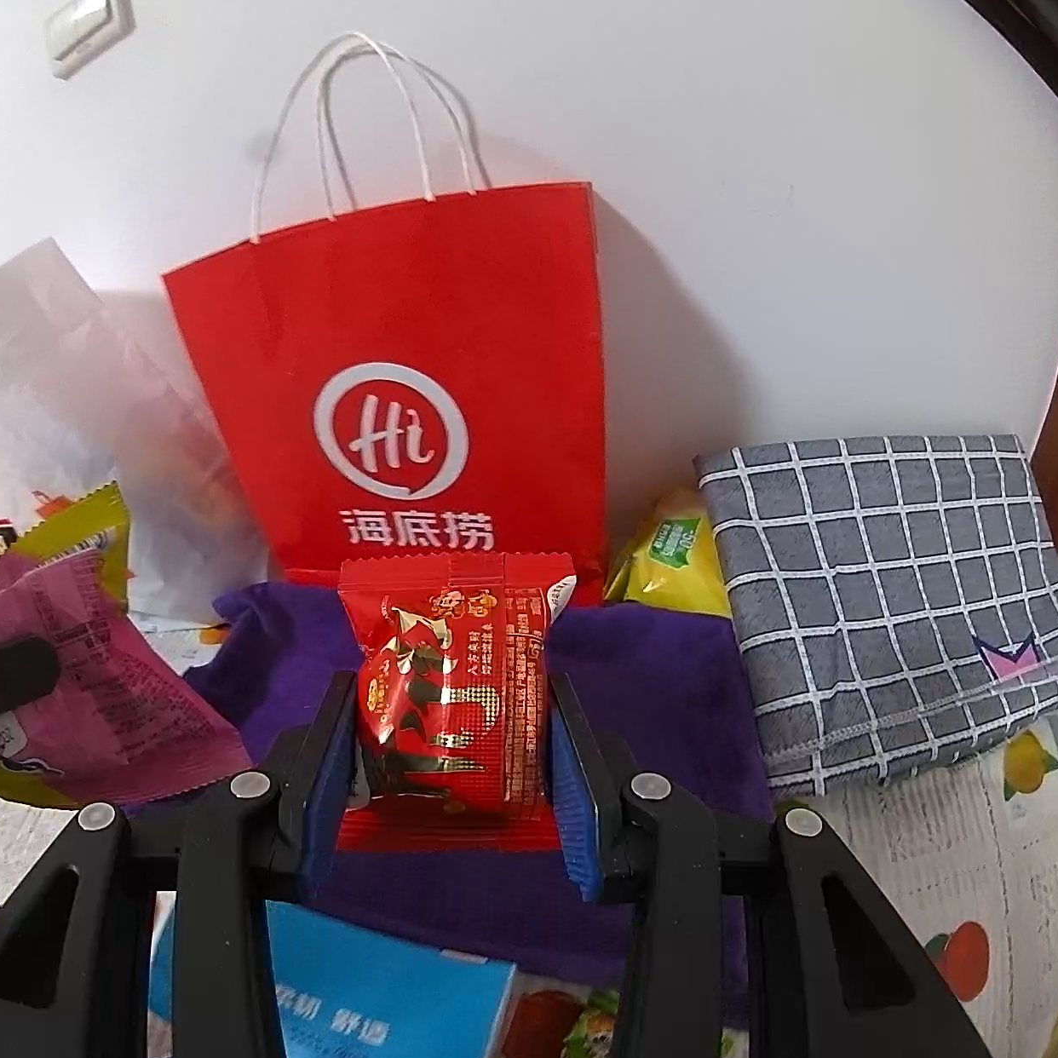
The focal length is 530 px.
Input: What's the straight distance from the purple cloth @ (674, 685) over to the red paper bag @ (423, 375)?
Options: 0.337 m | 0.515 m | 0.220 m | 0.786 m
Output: 0.220 m
